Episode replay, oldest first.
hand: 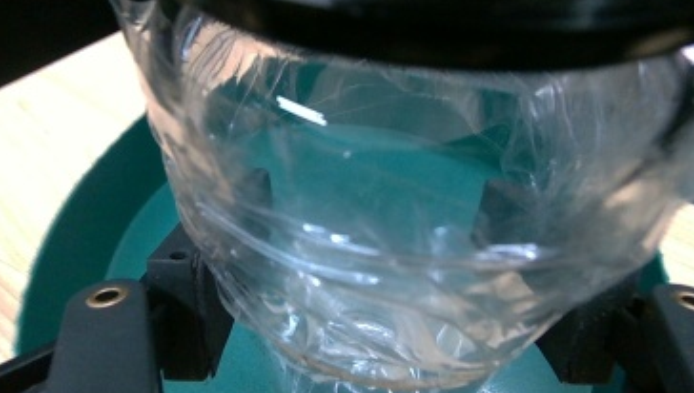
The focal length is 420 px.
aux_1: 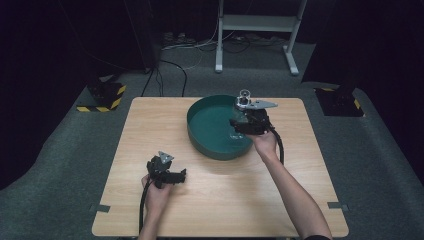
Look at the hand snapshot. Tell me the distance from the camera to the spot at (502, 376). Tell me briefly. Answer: Maybe 0.202 meters.
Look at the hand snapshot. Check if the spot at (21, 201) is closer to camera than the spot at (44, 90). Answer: Yes
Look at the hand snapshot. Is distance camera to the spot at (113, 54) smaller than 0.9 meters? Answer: Yes
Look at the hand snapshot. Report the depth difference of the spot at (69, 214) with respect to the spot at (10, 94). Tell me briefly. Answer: -0.203 meters.
